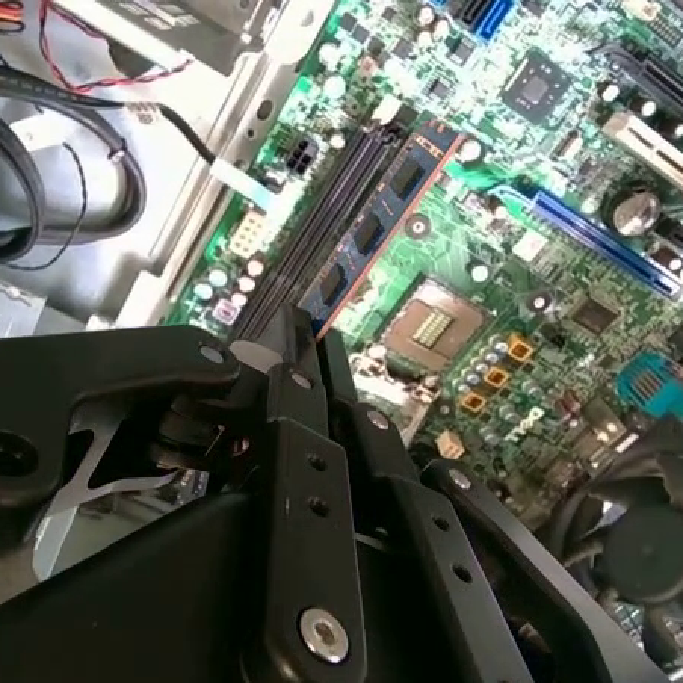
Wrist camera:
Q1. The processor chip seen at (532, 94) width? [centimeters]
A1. My estimate is 2.3cm.

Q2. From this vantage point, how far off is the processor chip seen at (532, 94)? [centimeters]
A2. 24.7cm, roughly.

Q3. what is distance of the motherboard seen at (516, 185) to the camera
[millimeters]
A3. Somewhere near 266mm.

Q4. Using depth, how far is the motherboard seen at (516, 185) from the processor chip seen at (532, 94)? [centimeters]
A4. It's about 3.8cm.

